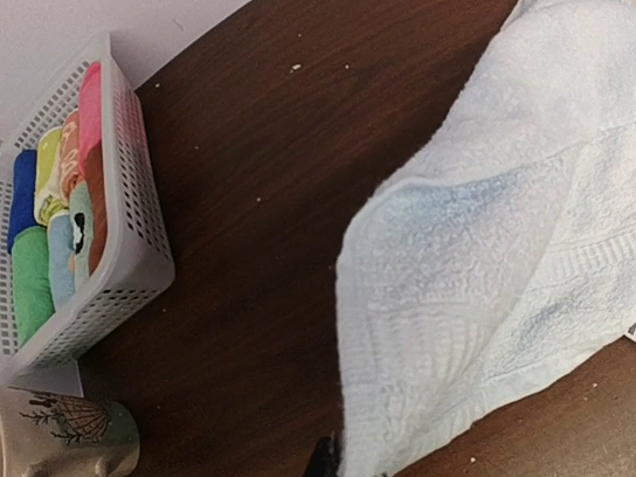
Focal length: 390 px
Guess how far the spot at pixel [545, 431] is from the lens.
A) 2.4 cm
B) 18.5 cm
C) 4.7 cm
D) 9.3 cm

B

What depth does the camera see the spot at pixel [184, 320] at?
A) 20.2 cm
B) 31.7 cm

B

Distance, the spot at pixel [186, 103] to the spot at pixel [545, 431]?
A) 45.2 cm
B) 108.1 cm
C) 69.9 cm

A

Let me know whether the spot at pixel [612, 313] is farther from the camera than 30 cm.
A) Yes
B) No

B

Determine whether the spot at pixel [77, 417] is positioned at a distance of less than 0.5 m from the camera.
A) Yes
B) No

A

